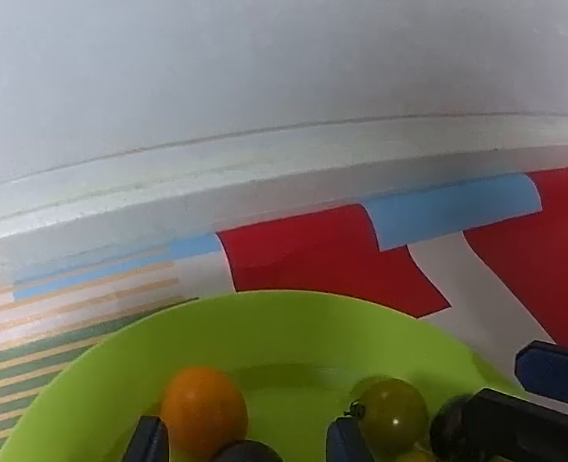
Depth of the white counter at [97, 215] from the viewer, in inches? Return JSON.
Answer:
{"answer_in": 8}
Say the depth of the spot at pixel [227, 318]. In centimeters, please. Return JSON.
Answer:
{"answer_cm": 20}
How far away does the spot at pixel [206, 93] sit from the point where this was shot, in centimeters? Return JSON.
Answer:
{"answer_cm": 22}
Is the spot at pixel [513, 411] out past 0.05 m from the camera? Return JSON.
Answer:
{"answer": true}
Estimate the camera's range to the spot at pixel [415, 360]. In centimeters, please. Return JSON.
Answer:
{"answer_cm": 19}
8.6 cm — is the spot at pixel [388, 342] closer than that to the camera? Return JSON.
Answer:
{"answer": false}
